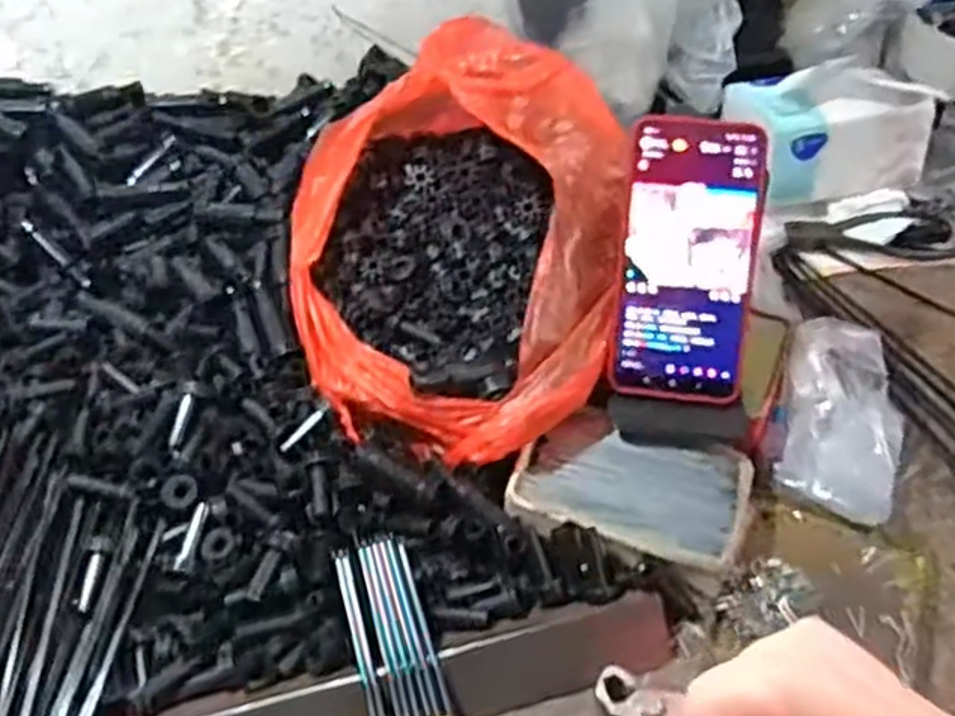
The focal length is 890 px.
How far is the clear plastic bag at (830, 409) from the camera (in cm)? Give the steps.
Edge pixels: (857, 324), (828, 513)
Physical size across the line of sight ≈ 11.9 cm
Size in pixels = √((857 − 828)² + (513 − 324)²) = 191 px
Depth = focal length × physical size / size in pixels = 890 × 11.9 / 191 = 55.5 cm
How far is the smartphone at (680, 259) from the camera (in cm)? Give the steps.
Edge pixels: (704, 118), (677, 400)
Physical size across the line of sight ≈ 16.6 cm
Size in pixels = √((704 − 677)² + (400 − 118)²) = 283 px
Depth = focal length × physical size / size in pixels = 890 × 16.6 / 283 = 52.2 cm
